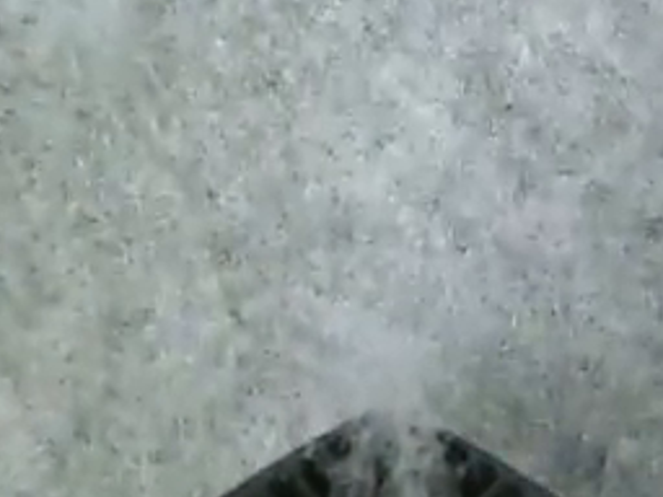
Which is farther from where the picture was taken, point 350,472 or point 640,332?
point 640,332

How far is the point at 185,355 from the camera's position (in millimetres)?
165

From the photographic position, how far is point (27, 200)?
168 millimetres

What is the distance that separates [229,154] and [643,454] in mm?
76

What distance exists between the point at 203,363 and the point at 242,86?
43 millimetres

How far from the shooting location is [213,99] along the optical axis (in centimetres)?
17.7

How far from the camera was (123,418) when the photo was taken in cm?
16.1

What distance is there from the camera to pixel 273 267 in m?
0.17

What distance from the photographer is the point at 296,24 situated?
183 mm

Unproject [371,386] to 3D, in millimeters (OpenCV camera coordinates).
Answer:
(6, 20, 168)

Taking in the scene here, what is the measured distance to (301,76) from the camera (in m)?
0.18

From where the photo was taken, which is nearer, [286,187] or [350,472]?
[350,472]

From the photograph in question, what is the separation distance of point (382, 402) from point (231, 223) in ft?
0.11

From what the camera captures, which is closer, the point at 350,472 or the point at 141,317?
the point at 350,472

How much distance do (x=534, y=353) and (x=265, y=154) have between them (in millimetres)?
50

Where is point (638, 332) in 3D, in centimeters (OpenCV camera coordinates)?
(4.7, 1.3, 17.7)

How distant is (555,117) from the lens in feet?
0.61

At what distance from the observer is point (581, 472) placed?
16.9 cm

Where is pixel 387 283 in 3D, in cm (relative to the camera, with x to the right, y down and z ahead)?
(0.8, 0.5, 17.3)

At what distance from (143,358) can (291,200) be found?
31 mm
